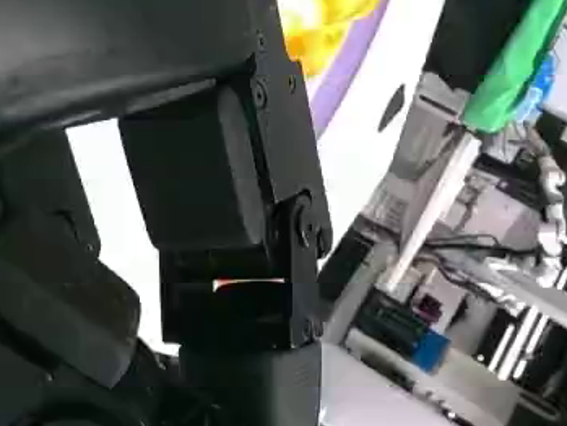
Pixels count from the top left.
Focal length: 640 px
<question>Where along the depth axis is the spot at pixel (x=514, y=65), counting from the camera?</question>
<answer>0.93 metres</answer>
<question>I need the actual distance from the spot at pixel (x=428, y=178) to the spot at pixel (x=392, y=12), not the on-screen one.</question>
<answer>0.88 metres</answer>
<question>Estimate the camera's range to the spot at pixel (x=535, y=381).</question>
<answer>4.21 metres</answer>
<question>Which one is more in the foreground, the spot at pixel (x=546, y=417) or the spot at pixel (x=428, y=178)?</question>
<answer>the spot at pixel (x=428, y=178)</answer>
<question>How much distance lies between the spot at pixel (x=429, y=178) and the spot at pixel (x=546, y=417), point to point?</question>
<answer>3.34 metres</answer>
